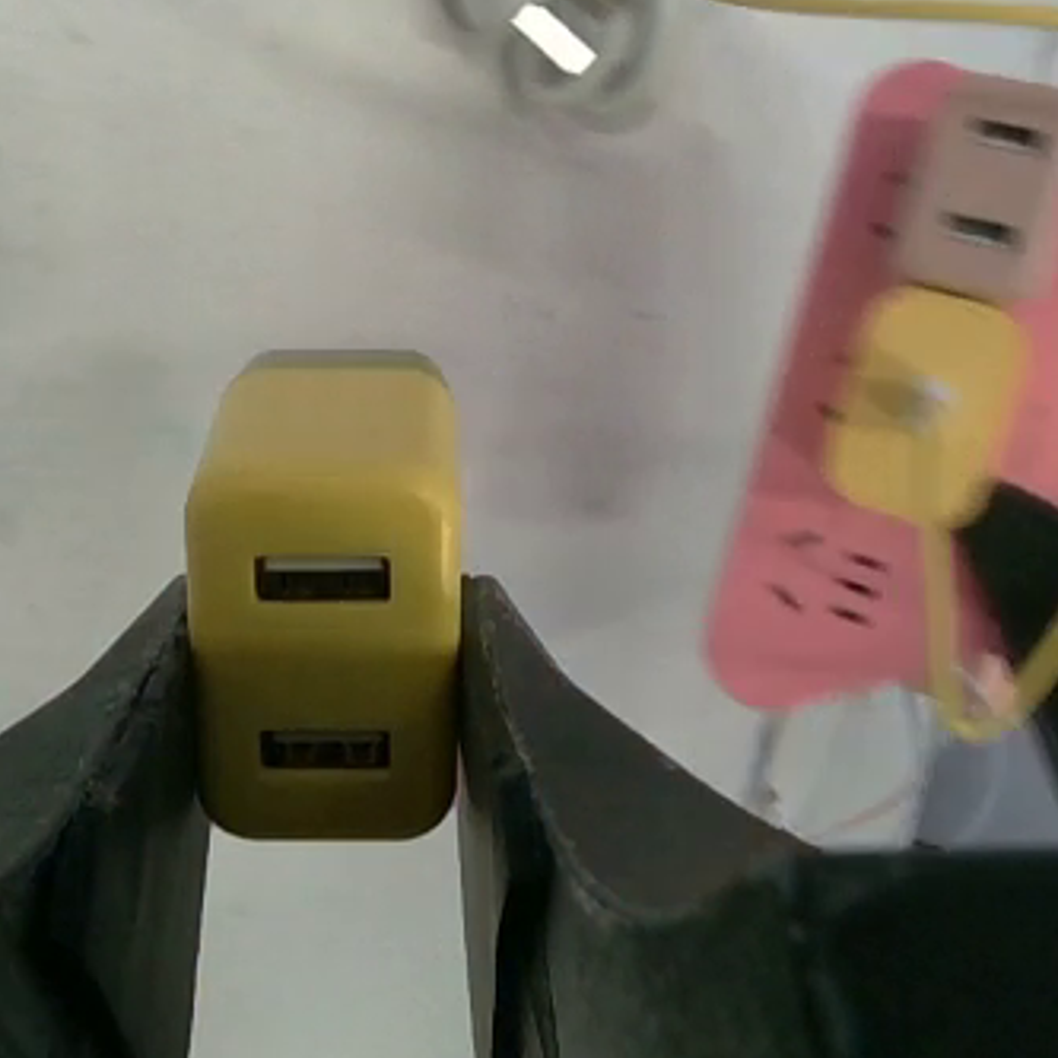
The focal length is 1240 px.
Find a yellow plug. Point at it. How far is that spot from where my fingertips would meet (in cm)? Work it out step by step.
Where the fingertips would meet: pixel (342, 590), depth ≈ 14.8 cm
Yellow plug: pixel (322, 503), depth ≈ 11.3 cm
Ahead = object depth − fingertip depth = 11.3 − 14.8 = -3.5 cm
Right of the fingertips ≈ 0.0 cm
Down from the fingertips ≈ -1.4 cm
Distance = √(ahead² + right² + down²) = √((-3.5)² + 0.0² + (-1.4)²) = 3.8 cm
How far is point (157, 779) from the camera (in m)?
0.088
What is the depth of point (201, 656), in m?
0.116
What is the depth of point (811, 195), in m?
0.432
